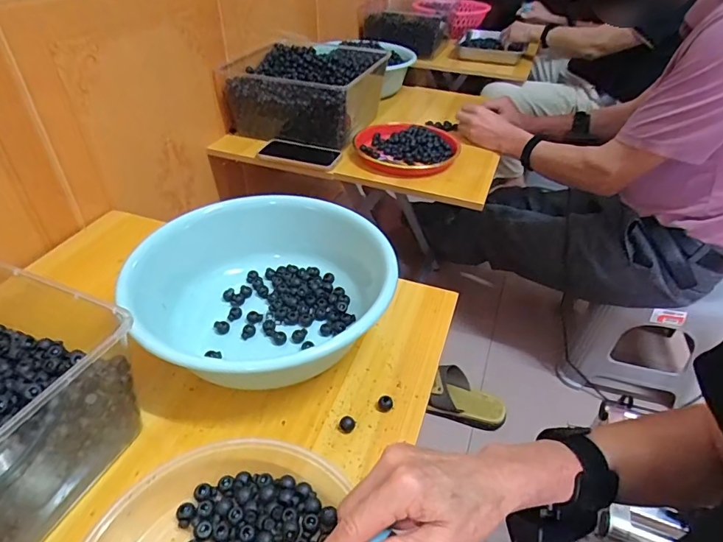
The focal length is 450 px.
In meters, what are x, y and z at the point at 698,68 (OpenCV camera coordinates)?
(0.491, -0.296, 0.662)

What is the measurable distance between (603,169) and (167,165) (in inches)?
31.46

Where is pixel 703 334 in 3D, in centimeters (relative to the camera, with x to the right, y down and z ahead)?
(69.6, 13.0, 92.4)

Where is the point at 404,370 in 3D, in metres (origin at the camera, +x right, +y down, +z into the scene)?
(0.050, 0.115, 0.524)

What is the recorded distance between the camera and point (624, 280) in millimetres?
932

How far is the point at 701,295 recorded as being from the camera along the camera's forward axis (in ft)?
2.906

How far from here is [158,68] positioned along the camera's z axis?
0.786 metres

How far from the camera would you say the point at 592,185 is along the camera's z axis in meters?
0.833

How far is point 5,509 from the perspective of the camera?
329 millimetres

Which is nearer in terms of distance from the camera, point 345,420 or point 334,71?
point 345,420

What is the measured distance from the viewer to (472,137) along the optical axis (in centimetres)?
97.3

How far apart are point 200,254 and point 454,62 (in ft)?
3.805

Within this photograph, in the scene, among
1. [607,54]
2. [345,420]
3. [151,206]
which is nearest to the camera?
[345,420]

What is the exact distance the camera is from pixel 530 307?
51.46 inches

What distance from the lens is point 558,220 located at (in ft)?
3.424

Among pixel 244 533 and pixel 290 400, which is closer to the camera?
pixel 244 533

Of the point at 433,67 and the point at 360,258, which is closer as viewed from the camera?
the point at 360,258

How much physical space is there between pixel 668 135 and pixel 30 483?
91.1cm

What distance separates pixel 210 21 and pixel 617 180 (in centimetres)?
80.7

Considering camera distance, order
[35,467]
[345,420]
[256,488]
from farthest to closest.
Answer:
[345,420] → [256,488] → [35,467]

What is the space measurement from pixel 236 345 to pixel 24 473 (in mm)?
238

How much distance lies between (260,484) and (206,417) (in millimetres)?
100

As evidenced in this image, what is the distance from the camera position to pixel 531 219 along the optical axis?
1.079 meters
